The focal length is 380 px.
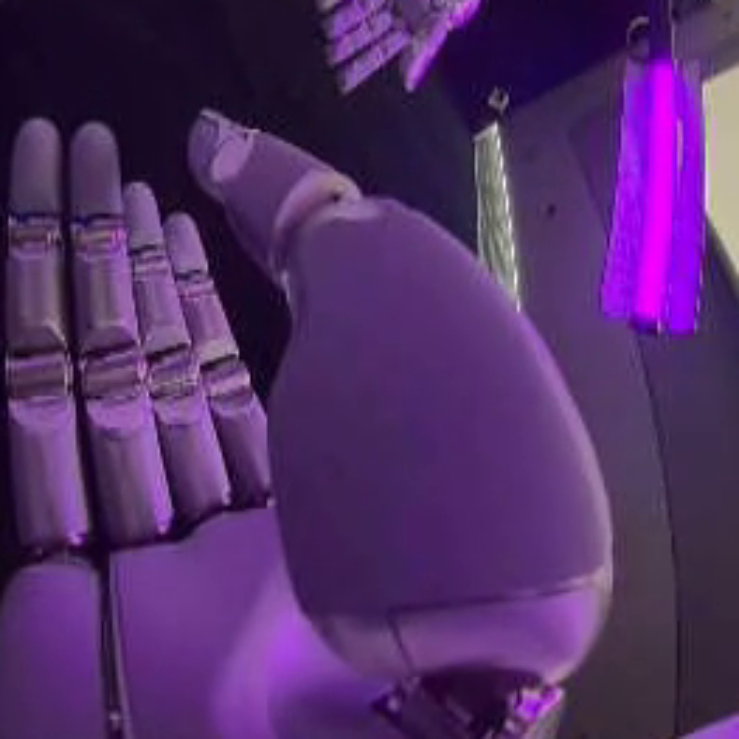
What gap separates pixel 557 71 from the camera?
204.6cm

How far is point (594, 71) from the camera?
1.96 metres

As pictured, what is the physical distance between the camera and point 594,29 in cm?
186.2

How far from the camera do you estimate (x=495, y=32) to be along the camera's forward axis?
6.431 feet

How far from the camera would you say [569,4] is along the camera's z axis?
5.914 feet
